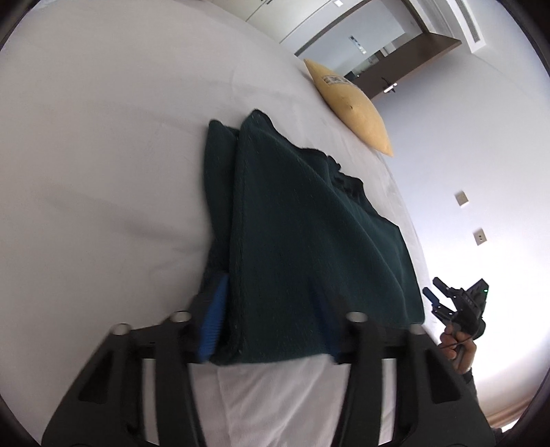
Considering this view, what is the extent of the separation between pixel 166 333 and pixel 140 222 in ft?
0.30

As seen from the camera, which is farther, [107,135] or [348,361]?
[107,135]

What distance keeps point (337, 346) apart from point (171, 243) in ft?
0.41

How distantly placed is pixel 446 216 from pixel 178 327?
200.8 cm

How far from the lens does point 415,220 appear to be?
62.44 inches

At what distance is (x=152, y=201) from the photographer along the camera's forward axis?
0.14 metres

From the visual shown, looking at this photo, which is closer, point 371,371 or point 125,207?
point 371,371

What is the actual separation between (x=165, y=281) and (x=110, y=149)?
116mm

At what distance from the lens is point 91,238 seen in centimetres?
10.2

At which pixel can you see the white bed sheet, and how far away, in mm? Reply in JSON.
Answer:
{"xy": [103, 155], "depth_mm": 125}

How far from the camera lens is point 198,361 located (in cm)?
6.4

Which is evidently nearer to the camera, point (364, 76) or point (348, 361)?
point (348, 361)

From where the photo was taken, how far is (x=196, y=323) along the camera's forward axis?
3.00 inches

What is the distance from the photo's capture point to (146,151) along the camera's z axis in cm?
15.5

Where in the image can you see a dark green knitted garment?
(303, 224)

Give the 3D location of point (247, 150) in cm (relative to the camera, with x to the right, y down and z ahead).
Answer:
(-2.5, -8.0, 21.9)

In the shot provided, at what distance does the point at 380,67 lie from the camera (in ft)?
6.66

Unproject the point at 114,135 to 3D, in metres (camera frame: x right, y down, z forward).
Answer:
(-0.135, -0.078, 0.136)

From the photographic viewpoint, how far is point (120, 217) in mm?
121

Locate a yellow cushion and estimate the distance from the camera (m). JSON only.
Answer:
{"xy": [347, 103], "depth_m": 0.623}
